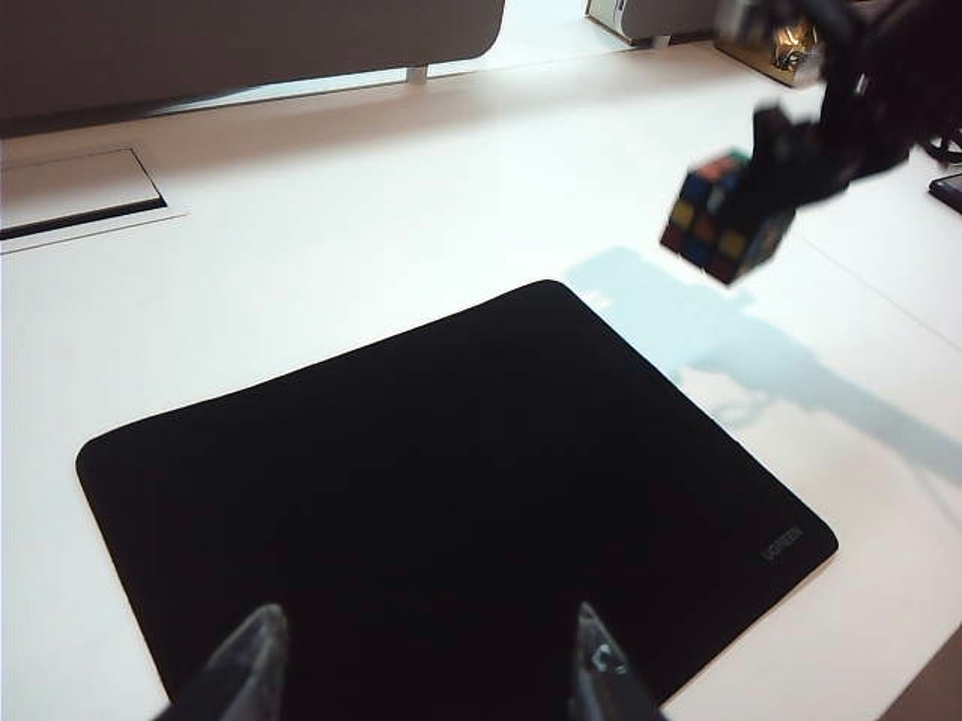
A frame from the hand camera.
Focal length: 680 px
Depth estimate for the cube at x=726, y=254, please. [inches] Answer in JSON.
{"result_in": 16.5}
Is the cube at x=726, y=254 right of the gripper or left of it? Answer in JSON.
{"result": "right"}
